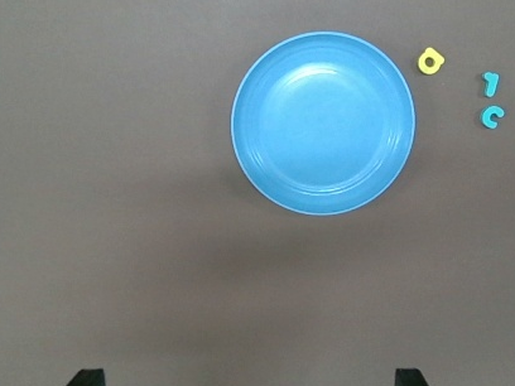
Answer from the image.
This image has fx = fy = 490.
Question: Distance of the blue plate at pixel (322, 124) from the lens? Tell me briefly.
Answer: Somewhere near 54 cm.

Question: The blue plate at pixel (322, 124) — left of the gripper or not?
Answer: no

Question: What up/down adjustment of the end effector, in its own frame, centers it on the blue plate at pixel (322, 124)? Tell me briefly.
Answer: Looks like 11 cm up.

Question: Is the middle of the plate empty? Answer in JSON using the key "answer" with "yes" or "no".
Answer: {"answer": "yes"}

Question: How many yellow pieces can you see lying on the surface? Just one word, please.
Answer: One

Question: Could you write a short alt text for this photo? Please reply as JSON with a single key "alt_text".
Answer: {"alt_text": "A top-down view of a round dish on a plain surface, with small colourful plastic characters off to its right."}

